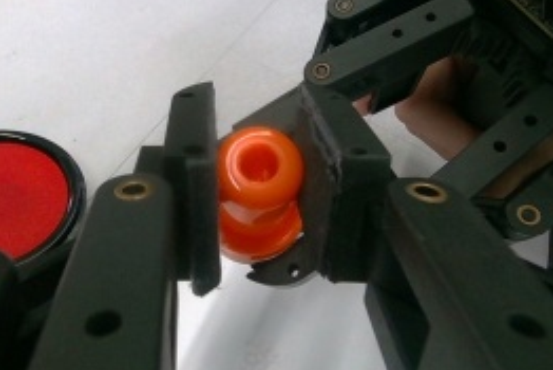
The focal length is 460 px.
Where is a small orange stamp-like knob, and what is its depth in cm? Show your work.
Position in the image: (258, 157)
Edges: (260, 127), (260, 261)
Apparent size = 261 - 127 = 134 px
Physical size ≈ 3.1 cm
Distance = focal length * physical size / apparent size = 460 * 3.1 / 134 = 10.6 cm
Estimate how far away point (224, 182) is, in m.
0.100
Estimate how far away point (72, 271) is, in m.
0.059
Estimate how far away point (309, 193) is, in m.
0.098
